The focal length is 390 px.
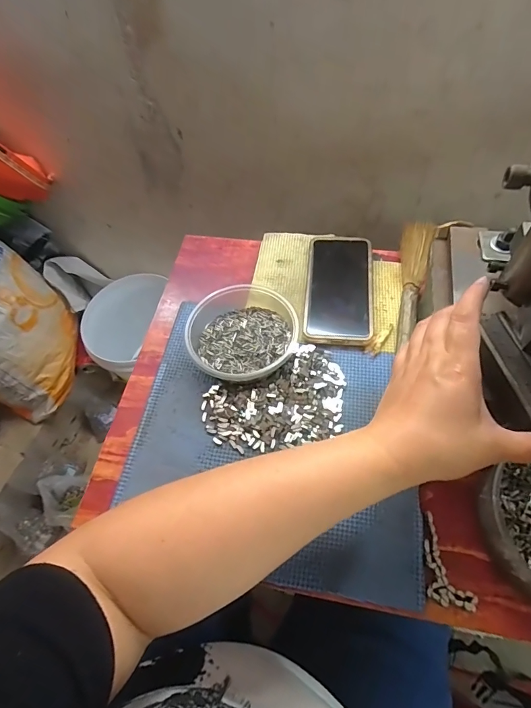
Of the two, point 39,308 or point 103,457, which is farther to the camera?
point 39,308

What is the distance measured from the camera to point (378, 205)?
0.617 meters

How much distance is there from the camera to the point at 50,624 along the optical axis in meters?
0.194

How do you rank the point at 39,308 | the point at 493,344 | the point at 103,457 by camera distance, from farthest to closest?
the point at 39,308 > the point at 103,457 > the point at 493,344

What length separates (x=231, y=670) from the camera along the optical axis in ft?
1.170

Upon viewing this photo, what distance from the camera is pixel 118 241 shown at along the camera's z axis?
3.178 feet

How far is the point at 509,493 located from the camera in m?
0.337

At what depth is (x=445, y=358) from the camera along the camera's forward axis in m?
0.273

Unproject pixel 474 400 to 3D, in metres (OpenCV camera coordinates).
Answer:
(0.139, 0.031, 0.260)

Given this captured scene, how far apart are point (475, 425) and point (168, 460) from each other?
0.269m

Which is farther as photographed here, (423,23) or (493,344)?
(423,23)

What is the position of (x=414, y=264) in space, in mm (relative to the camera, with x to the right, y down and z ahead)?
(178, -107, 469)

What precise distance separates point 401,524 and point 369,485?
0.365ft

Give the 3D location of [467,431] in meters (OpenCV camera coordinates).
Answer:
(0.131, 0.050, 0.252)

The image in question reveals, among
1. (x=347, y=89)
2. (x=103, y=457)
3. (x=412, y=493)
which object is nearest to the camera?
(x=412, y=493)

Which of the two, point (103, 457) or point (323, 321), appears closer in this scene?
point (103, 457)

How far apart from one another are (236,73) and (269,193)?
0.192m

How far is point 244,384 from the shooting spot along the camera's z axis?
1.328ft

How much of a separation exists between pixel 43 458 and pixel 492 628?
1051 mm

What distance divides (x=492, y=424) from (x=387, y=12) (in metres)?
0.457

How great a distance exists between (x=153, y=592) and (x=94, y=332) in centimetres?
91.4

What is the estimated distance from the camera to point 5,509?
0.920 metres

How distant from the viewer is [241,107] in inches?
23.36
